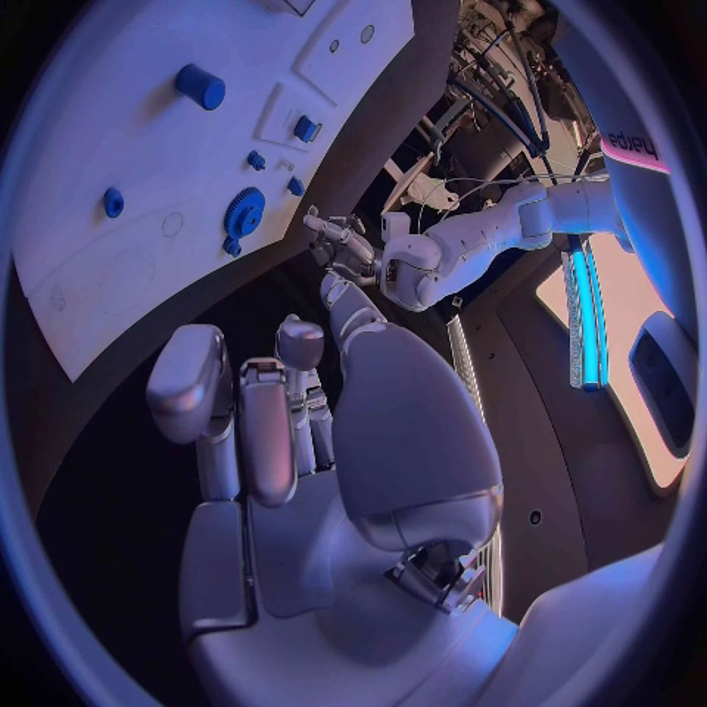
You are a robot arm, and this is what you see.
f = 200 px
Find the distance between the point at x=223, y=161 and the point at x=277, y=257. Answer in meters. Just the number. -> 0.31
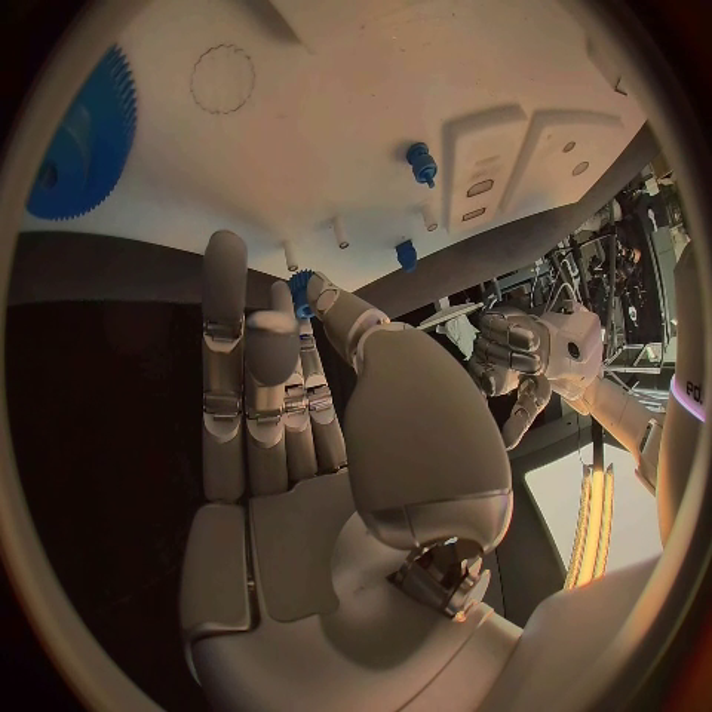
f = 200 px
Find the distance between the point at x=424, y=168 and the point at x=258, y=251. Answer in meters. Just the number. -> 0.12
